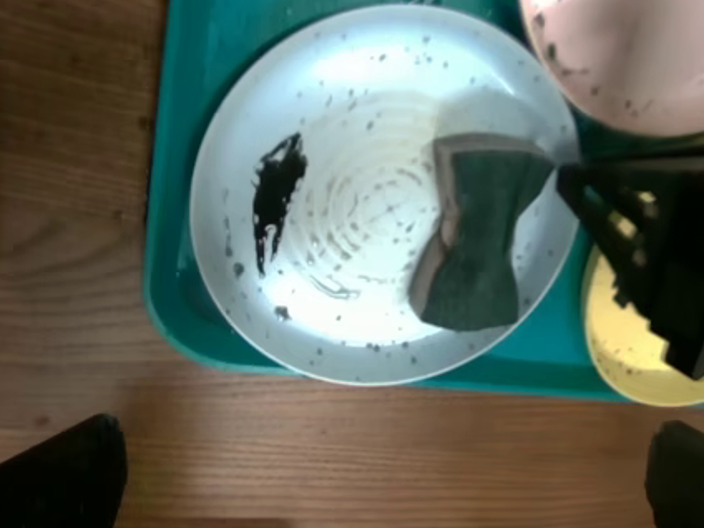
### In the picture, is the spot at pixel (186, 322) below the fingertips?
No.

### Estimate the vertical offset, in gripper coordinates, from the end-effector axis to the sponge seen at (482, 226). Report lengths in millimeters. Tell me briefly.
Shift 27 millimeters down.

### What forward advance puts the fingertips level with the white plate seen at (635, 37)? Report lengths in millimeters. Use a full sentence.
Counting only the direction the gripper points, the white plate seen at (635, 37) is ahead of the jaw tips by 208 millimeters.

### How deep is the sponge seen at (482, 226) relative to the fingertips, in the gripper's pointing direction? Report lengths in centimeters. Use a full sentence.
Projected onto the approach axis, the distance from the fingertips to the sponge seen at (482, 226) comes to 16.1 centimeters.

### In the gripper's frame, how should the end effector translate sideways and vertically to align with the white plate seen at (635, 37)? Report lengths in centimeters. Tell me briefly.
Shift 12.0 centimeters right and 5.2 centimeters up.

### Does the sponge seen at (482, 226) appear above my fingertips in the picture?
Yes.

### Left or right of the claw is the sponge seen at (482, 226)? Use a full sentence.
Compared with the jaws, the sponge seen at (482, 226) is off to the right.

